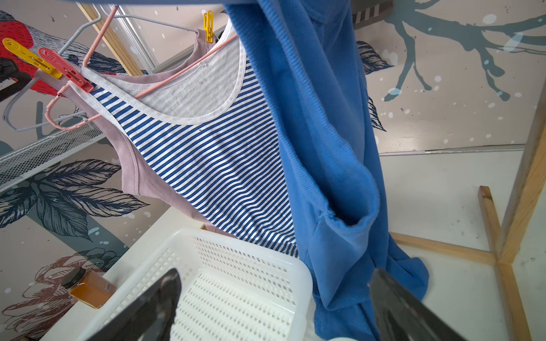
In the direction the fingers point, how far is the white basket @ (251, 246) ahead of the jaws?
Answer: 0.174 meters
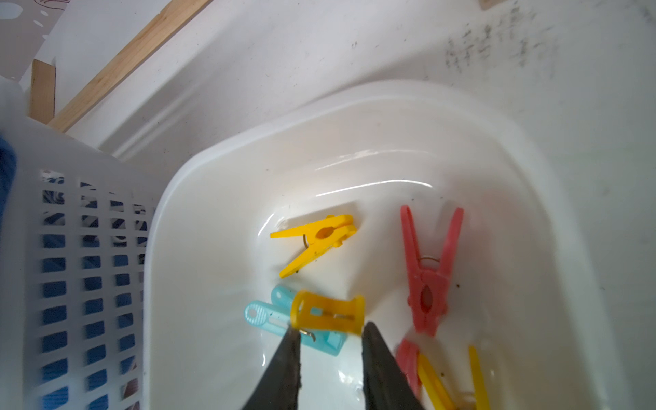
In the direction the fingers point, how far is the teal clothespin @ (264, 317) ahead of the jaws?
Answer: 0.023 meters
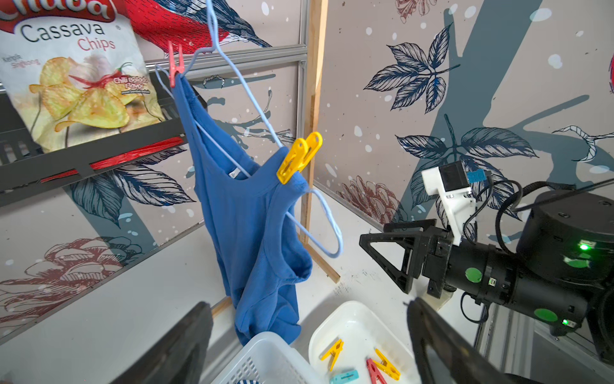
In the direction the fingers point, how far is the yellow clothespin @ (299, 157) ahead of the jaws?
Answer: 0.099 meters
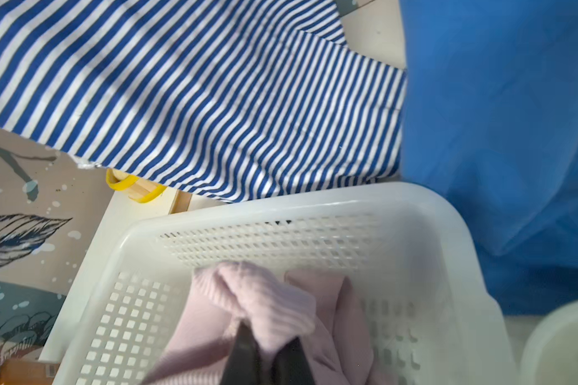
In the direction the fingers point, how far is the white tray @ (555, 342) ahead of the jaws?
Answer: 0.024 meters
